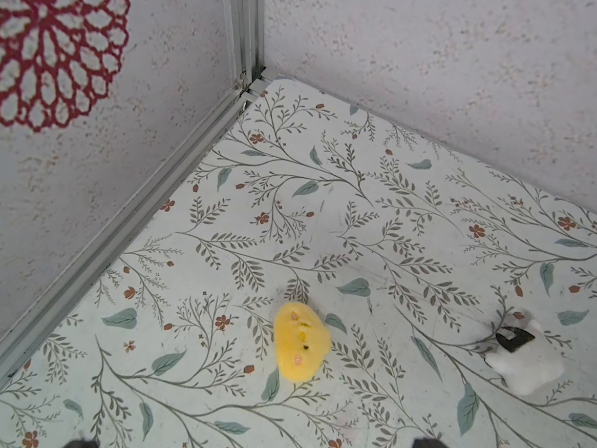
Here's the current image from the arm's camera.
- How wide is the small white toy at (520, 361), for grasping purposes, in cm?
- 4.6 cm
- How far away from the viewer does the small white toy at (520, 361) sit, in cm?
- 27.6 cm
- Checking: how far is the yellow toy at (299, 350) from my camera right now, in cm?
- 28.2 cm
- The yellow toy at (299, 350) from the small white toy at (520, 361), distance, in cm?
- 17.8 cm
